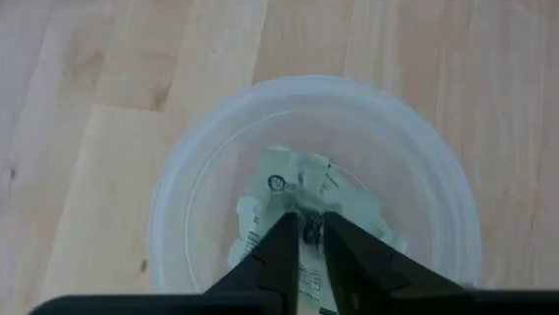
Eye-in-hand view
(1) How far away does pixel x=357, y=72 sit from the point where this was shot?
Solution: Around 0.158 m.
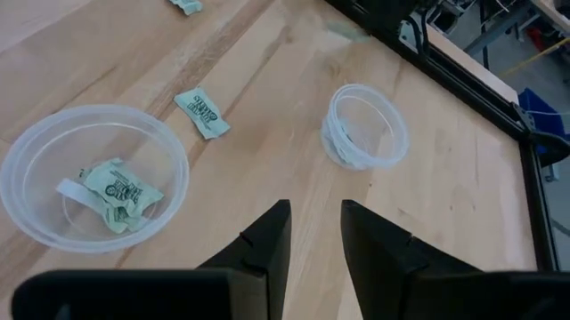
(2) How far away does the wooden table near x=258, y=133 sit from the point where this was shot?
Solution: Around 0.322 m.
